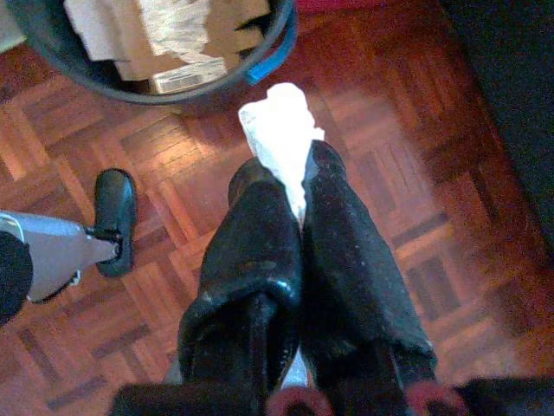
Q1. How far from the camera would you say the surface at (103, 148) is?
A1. 25.3 inches

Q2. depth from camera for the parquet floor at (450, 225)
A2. 26.7 inches

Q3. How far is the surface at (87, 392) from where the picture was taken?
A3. 26.9 inches

